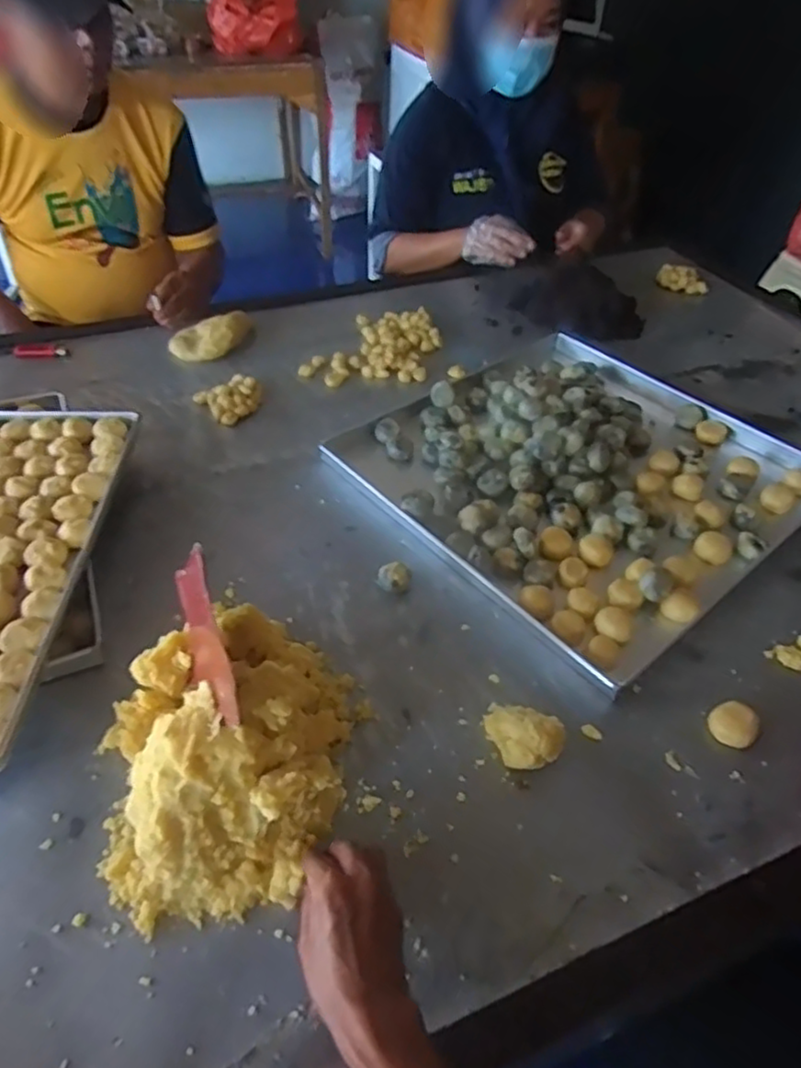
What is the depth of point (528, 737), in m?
0.618
